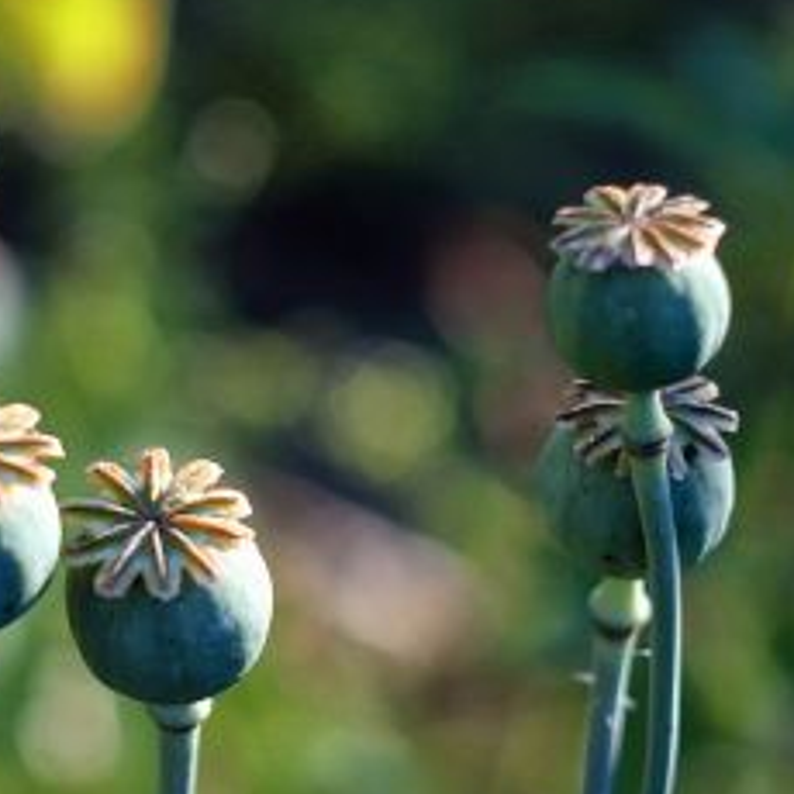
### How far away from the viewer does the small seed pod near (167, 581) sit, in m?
0.733 m.

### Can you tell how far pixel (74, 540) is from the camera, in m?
0.748 m.

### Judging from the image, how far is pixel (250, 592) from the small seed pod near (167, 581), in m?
0.021 m.

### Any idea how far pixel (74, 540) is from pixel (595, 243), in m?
0.102 m.

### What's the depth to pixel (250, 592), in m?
0.749 m.

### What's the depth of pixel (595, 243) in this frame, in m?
0.759 m.

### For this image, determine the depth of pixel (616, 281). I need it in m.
0.753 m.

